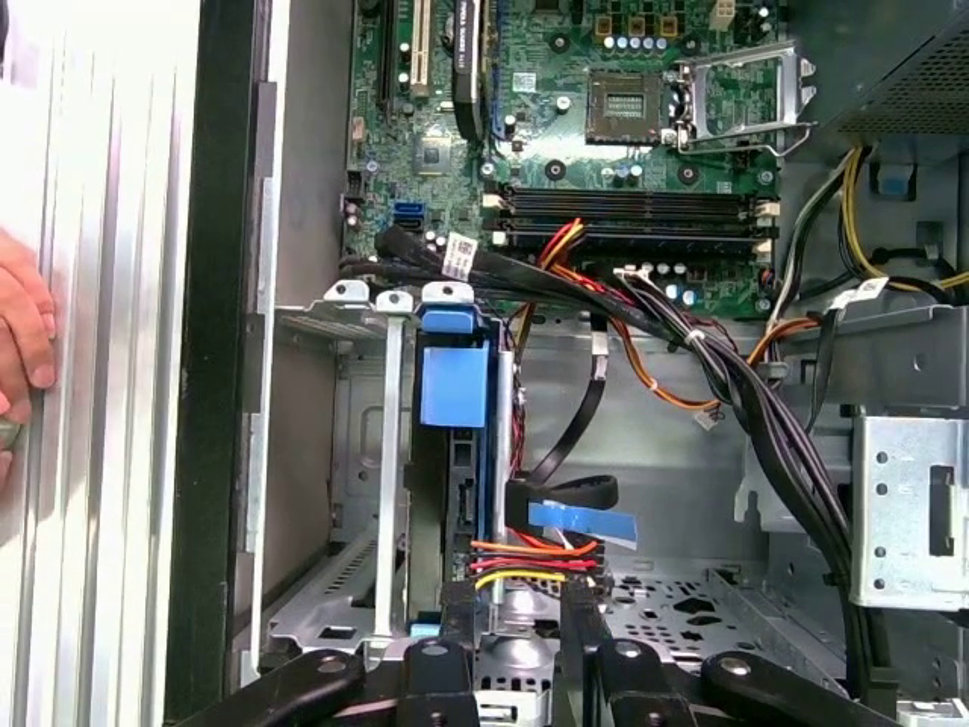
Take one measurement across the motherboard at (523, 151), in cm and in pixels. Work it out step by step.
Actual size ~ 24.2 cm
Endpoints: (349, 145), (775, 160)
Apparent size = sqrt((775 - 349)**2 + (160 - 145)**2) = 426 px
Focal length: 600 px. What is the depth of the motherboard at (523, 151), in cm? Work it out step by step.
Depth = focal length * actual size / apparent size = 600 * 24.2 / 426 = 34.1 cm
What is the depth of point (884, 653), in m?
0.20
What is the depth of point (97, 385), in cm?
36.9
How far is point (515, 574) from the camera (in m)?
0.20
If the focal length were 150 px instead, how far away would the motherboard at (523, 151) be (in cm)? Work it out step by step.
Depth = focal length * actual size / apparent size = 150 * 24.2 / 426 = 8.5 cm
